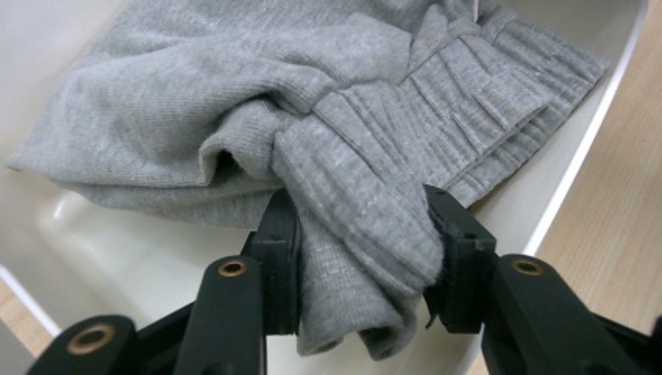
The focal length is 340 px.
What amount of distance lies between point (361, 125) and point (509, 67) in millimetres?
92

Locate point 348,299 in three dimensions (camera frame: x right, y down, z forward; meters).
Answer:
(0.004, 0.025, 0.076)

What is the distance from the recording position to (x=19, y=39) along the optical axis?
0.467 ft

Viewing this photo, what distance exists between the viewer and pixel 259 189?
109 mm

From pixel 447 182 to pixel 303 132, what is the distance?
0.068 m

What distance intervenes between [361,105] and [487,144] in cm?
6.3

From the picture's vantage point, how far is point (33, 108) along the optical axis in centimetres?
15.5

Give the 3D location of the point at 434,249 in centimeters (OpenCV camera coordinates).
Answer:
(2.5, 1.5, 8.0)

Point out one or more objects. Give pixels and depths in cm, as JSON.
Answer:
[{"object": "waistband", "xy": [367, 211], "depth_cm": 8.3}]

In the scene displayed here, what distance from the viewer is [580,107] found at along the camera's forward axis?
0.418 feet

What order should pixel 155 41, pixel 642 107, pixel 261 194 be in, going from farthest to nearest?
pixel 642 107
pixel 155 41
pixel 261 194

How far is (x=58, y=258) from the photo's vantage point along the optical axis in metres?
0.169

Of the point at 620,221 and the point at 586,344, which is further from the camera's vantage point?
the point at 620,221

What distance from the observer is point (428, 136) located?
14.1 cm

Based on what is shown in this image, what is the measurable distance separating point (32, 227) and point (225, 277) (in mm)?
170

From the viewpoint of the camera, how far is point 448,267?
78 millimetres

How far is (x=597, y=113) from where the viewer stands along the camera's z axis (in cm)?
10.4

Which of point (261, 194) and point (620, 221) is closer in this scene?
point (261, 194)
